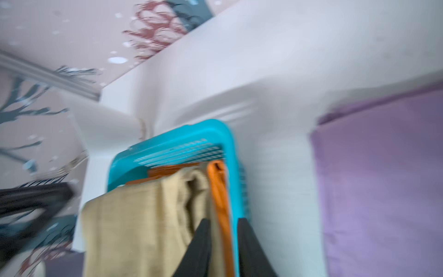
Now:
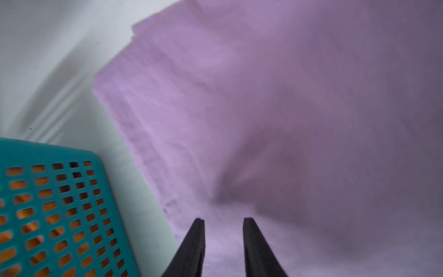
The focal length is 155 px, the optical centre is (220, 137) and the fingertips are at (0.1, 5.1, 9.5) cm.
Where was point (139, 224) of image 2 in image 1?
[265, 229]
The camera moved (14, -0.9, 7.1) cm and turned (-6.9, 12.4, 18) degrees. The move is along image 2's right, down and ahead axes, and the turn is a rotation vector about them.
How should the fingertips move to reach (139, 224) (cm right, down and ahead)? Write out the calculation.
Same point in image 1: (265, 229)
Lens distortion: small
Without the rotation = (265, 229) rotated by (6.9, -12.4, -18) degrees = (250, 190)
Parallax in x = 250 - 139 = 111 px
Pixels from centre = 250 - 220 = 30 px
Depth = (focal length · move right - pixels from centre · move ahead) / parallax = (155 · 14 - 30 · 7.1) / 111 = (2170 - 213) / 111 = 1957 / 111 = 17.6 cm
Right of the camera ≈ -9.2 cm
Down from the camera ≈ 9.1 cm
From the fingertips = (right, down, depth) - fingertips = (-9.2, 9.1, 17.6) - (0.1, 5.1, 9.5) = (-9.3, 4.0, 8.1) cm
Between the fingers? no
